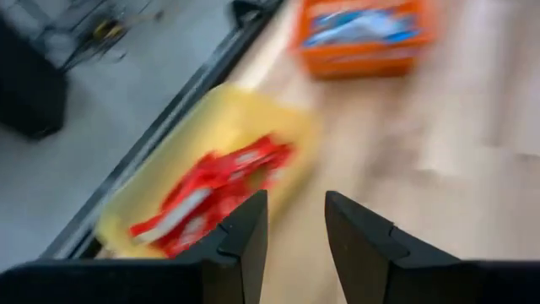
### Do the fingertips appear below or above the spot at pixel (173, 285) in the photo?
Above.

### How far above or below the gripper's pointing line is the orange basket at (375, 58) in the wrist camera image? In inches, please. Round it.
Up: 2 in.

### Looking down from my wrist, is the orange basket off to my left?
No.

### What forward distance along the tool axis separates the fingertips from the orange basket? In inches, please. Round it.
9 in.

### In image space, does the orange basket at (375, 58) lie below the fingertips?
No.

